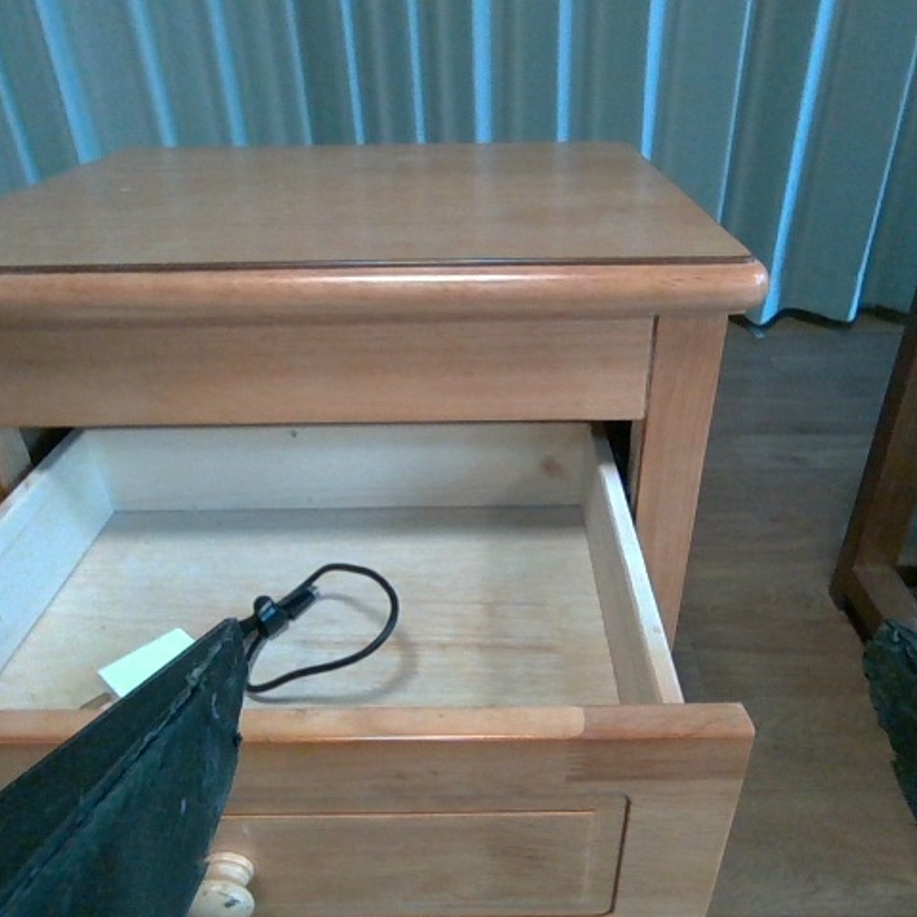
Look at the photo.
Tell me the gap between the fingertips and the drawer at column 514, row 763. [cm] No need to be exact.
17 cm

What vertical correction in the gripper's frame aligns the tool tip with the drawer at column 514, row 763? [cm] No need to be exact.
down: 14 cm

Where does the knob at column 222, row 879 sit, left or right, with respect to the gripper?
left

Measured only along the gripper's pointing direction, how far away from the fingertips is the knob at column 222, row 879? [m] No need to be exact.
0.08 m

